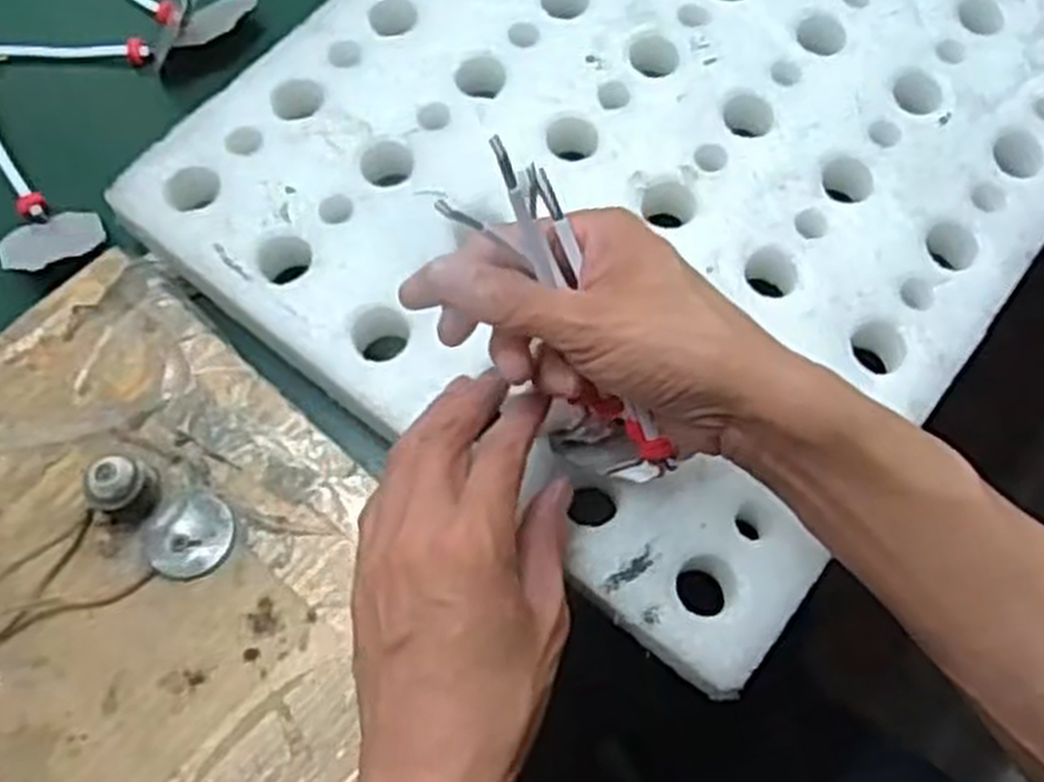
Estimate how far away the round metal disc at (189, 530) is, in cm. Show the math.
Endpoints: (142, 531), (237, 531)
Actual size ≈ 4.1 cm
Apparent size = 237 - 142 = 95 px
Focal length ≈ 1010 px
Depth = focal length × actual size / apparent size = 1010 × 4.1 / 95 = 43.6 cm
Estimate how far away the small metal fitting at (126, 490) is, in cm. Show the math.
Endpoints: (82, 490), (160, 490)
Actual size ≈ 3.3 cm
Apparent size = 160 - 82 = 78 px
Depth = focal length × actual size / apparent size = 1010 × 3.3 / 78 = 42.7 cm
